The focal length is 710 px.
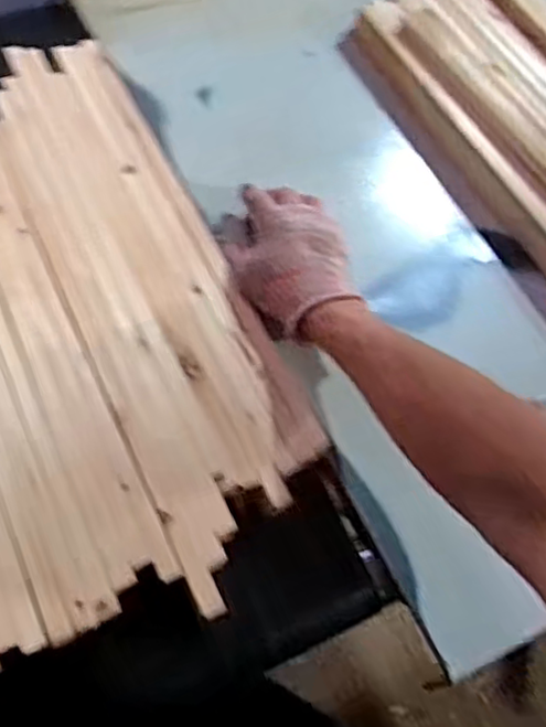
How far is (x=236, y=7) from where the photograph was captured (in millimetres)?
793

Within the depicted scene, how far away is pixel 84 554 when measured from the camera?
525 mm

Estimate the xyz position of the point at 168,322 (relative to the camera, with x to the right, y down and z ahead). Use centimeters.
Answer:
(-9.3, -3.7, 61.1)

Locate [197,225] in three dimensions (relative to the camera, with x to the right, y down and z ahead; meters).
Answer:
(-0.073, -0.132, 0.661)

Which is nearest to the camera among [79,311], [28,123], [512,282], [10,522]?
[10,522]

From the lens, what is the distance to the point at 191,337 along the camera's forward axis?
2.006ft

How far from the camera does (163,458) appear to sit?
566 mm

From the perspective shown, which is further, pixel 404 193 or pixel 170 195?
pixel 404 193

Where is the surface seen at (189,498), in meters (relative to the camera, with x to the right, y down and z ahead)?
(-0.068, 0.097, 0.560)

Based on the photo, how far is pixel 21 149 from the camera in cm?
64.2

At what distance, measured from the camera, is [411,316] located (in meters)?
0.726

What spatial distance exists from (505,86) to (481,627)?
21.02 inches

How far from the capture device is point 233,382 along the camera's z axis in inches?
23.85

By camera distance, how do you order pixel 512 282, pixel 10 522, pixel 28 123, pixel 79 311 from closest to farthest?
pixel 10 522 < pixel 79 311 < pixel 28 123 < pixel 512 282

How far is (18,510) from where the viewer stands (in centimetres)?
52.4

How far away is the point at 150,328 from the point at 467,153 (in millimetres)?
396

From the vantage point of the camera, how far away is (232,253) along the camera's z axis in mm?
655

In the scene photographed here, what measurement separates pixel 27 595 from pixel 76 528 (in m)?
0.054

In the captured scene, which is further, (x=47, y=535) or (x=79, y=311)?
(x=79, y=311)

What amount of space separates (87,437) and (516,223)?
47.7 centimetres

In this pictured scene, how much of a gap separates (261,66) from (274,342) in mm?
358

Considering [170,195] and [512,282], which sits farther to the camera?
[512,282]

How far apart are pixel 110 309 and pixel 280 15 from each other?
0.427 m
